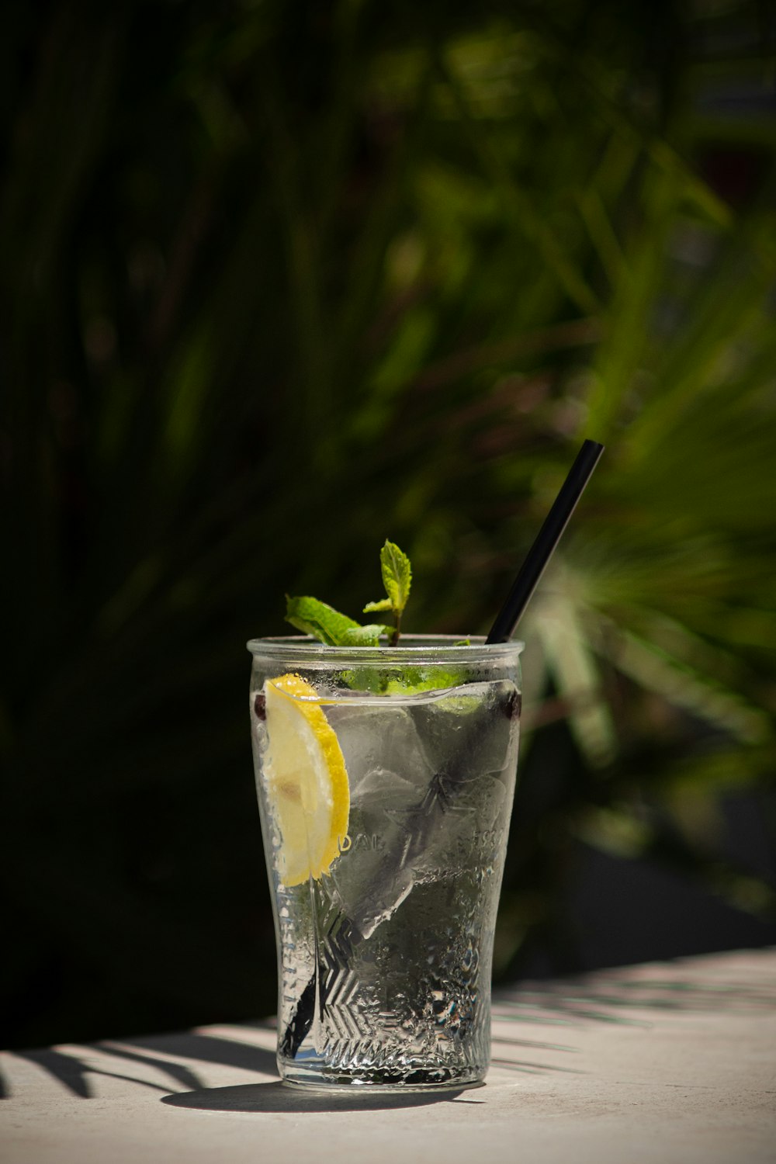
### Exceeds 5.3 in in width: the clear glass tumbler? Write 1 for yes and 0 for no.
0

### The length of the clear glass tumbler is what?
5.0 in

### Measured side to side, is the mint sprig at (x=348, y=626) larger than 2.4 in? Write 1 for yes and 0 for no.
0

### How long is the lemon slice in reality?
2.3 in

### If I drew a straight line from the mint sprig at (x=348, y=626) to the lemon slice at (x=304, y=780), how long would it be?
2.0 in

